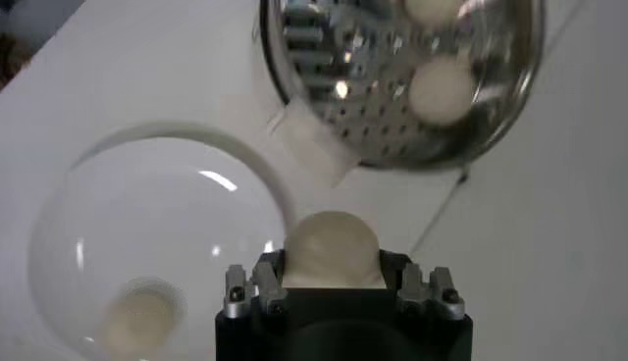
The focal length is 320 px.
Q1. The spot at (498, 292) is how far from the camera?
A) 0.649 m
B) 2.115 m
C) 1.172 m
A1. A

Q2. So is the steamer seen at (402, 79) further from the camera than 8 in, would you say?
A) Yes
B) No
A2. A

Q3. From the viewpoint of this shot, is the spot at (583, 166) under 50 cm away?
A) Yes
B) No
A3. B

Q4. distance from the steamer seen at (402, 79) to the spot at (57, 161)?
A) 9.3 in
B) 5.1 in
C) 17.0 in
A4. C

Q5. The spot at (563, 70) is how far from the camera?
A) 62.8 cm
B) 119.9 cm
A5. A

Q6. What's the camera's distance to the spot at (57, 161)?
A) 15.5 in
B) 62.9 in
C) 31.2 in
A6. A

